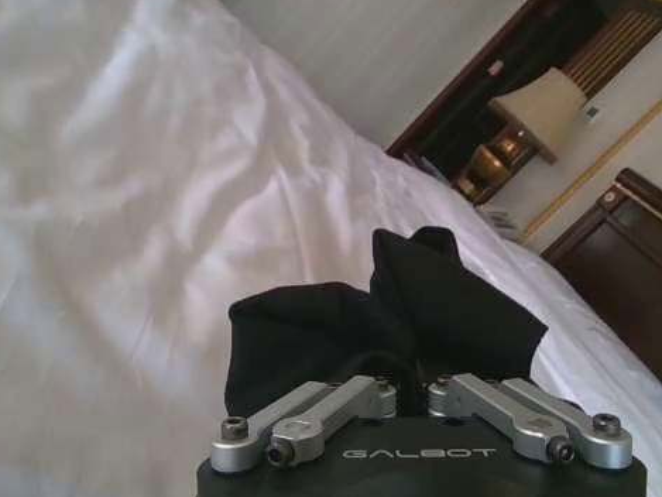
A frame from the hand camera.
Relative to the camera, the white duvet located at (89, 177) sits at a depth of 39 centimetres.
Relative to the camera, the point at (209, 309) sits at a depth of 37 centimetres.
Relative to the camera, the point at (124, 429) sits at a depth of 26 centimetres.
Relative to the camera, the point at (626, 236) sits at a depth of 215 centimetres.
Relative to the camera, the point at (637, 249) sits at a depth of 209 centimetres.
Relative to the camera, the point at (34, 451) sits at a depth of 22 centimetres.
